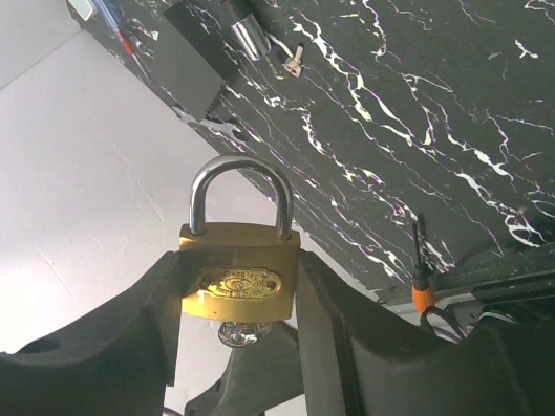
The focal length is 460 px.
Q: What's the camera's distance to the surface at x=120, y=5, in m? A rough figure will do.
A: 0.61
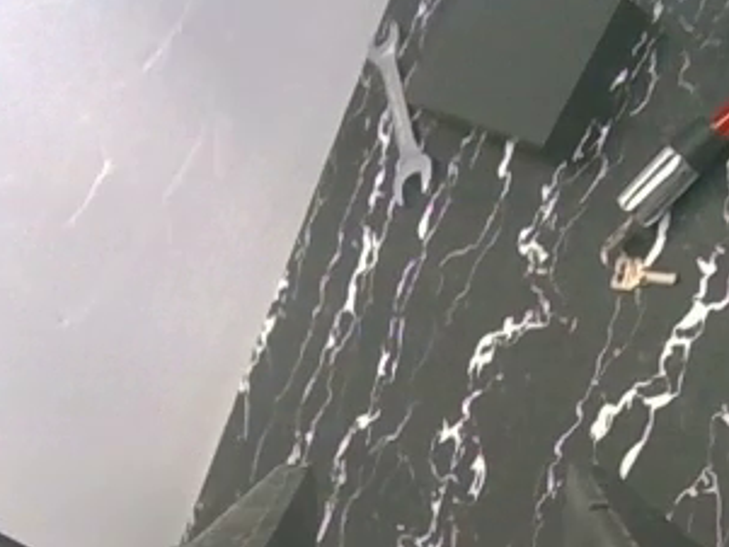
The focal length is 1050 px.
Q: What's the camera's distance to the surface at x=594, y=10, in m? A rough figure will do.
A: 0.62
